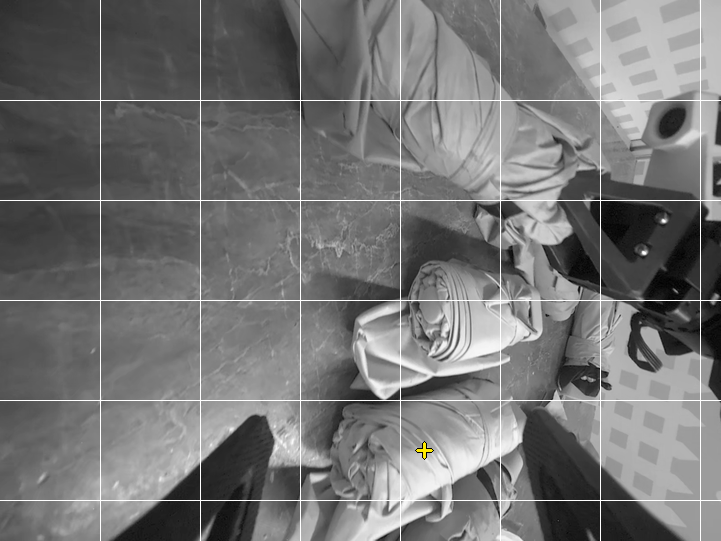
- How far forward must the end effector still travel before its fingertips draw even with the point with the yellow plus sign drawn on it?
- 2.1 in
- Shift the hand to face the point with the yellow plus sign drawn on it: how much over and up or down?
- 0.8 in right and 3.6 in down
